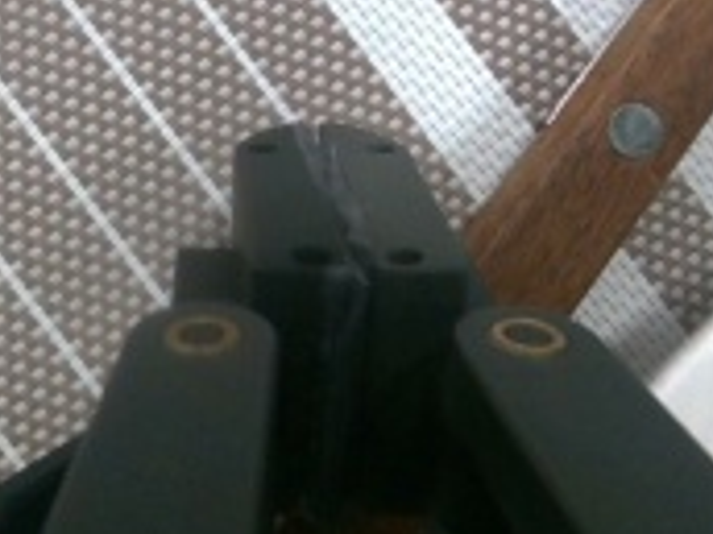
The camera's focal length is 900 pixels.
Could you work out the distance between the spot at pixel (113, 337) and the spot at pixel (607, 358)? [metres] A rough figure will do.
The segment joining the spot at pixel (113, 337) and the spot at pixel (607, 358) has a length of 0.06 m.
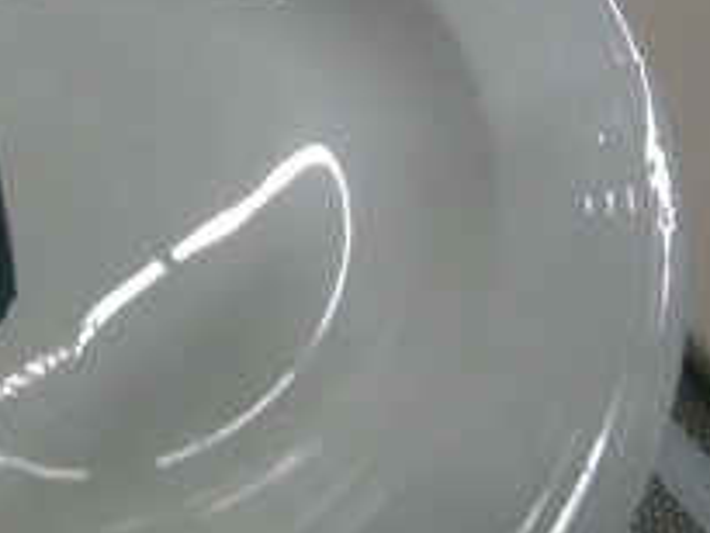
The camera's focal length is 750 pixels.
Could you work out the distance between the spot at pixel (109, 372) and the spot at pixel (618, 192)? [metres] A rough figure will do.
The segment joining the spot at pixel (109, 372) and the spot at pixel (618, 192) has a length of 0.10 m.
